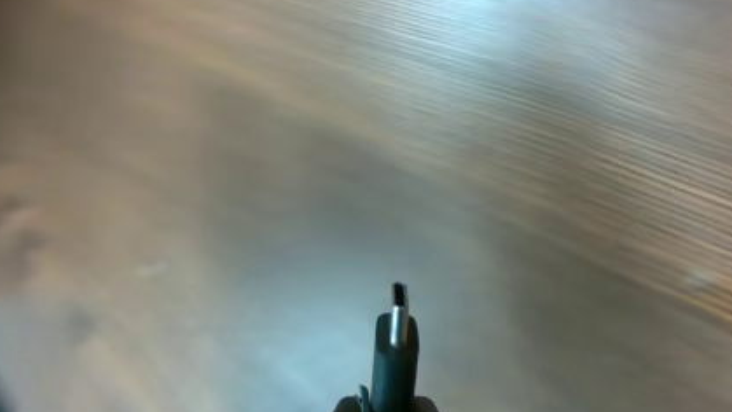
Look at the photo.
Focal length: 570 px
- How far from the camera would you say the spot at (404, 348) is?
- around 8.7 centimeters
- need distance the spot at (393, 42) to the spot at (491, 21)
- around 4.7 centimeters
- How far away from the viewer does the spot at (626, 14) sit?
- around 19.6 centimeters
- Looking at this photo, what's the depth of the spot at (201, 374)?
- around 34.9 centimeters
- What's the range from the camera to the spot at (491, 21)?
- around 22.7 centimeters
